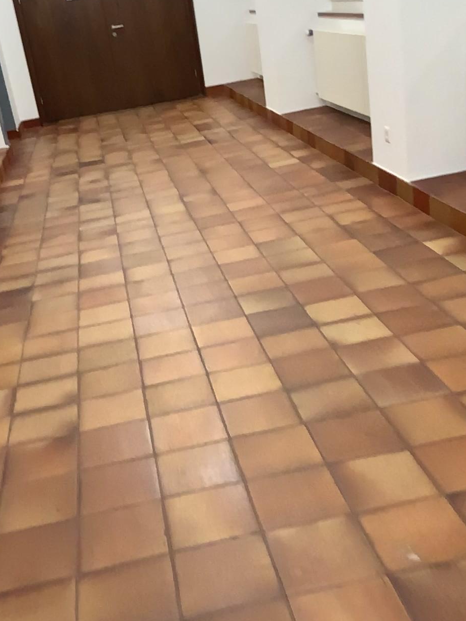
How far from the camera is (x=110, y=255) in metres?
4.60

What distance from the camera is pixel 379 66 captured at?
4767 millimetres

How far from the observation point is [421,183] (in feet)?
15.9

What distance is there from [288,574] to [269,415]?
2.65 ft

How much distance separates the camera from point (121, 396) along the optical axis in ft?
9.80

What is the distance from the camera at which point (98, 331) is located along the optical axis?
3.60 meters

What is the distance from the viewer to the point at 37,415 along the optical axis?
2937mm

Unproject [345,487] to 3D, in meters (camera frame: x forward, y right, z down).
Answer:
(2.27, 0.31, 0.50)

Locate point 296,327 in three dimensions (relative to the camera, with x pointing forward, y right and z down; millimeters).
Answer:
(3337, 258, 72)

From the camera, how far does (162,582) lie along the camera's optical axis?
1983 millimetres

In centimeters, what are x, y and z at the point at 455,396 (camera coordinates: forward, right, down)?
(267, 72, 28)

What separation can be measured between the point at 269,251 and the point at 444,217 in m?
0.93

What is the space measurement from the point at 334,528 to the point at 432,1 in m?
3.39

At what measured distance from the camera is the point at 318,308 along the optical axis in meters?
3.49

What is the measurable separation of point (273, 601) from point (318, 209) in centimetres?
326

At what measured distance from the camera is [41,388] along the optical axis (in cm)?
314
